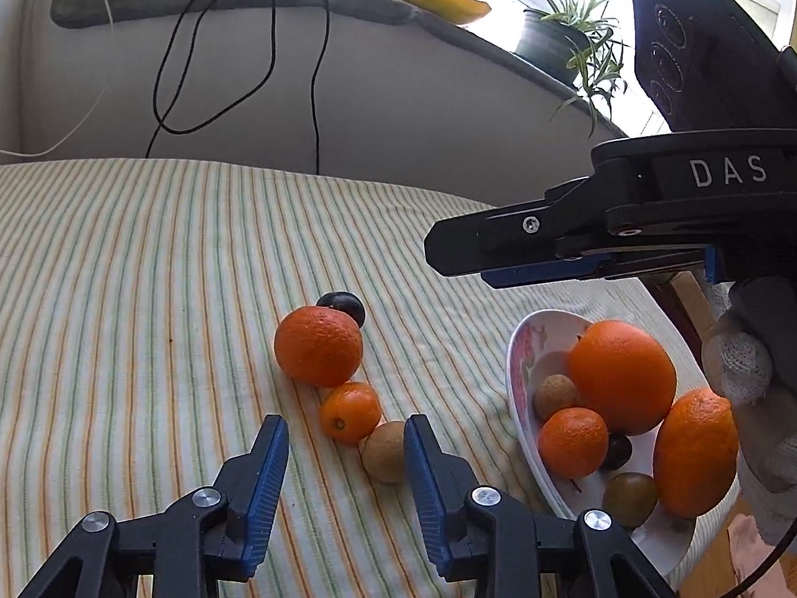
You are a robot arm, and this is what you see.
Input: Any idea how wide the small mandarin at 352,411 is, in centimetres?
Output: Maybe 2 centimetres.
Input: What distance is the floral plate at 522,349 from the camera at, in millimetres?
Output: The floral plate at 522,349 sits about 191 millimetres away.
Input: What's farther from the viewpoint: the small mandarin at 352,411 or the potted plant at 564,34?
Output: The potted plant is deeper.
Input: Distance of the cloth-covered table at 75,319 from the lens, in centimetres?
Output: 15 centimetres or so.
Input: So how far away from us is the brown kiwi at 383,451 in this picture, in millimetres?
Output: Estimated at 138 millimetres.
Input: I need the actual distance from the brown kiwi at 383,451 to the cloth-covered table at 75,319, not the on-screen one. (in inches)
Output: approx 6 inches
